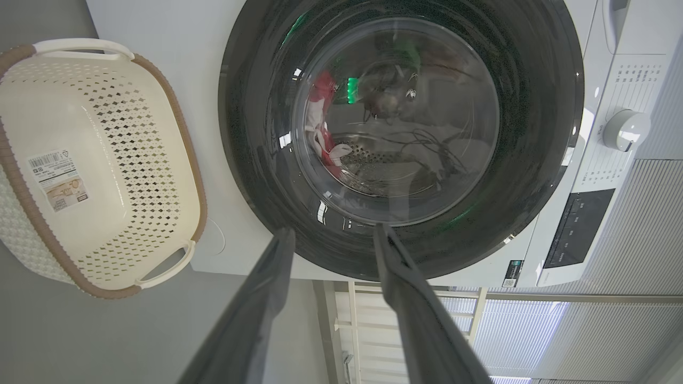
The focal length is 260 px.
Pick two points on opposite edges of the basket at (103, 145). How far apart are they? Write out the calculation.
Actual size ~ 27.9 cm
Endpoints: (103, 40), (103, 297)
Size in pixels = 297 - 40 = 257 px
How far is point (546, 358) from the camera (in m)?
1.27
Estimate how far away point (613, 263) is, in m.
1.02
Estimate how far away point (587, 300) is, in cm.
109.7
